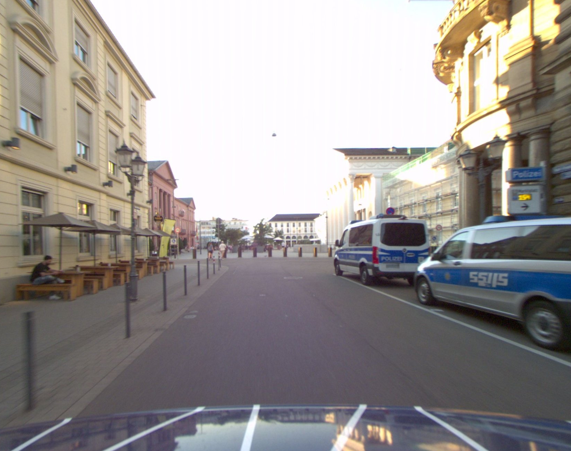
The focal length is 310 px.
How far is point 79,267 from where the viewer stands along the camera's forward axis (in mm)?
11452

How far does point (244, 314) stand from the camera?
23.8 ft

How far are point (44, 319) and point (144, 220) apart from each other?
1299 centimetres

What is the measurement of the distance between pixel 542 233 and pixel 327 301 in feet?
16.4

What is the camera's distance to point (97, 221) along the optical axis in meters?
13.1

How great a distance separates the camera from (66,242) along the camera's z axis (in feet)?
35.2

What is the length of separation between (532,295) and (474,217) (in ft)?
44.8

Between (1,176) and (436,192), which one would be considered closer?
(1,176)

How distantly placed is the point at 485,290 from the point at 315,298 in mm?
4528

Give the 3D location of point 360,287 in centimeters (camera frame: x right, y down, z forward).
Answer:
(267, 230, 1163)

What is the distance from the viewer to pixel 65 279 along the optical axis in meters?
8.62

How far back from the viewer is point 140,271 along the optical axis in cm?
1337

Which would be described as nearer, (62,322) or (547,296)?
(547,296)

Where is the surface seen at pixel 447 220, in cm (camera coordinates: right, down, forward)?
(2041, -41, 4265)

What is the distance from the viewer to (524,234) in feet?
17.2

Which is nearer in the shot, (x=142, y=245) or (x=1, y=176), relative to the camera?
(x=1, y=176)

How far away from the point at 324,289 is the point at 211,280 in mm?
5778

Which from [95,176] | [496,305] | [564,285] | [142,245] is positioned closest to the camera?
[564,285]

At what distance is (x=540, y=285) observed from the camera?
473cm

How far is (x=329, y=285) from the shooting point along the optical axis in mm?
12152

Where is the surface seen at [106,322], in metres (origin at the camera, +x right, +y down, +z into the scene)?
(-4.08, 2.20, 6.64)

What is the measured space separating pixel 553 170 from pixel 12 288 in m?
19.4

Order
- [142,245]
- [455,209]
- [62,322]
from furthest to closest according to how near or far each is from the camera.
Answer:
[455,209] > [142,245] > [62,322]
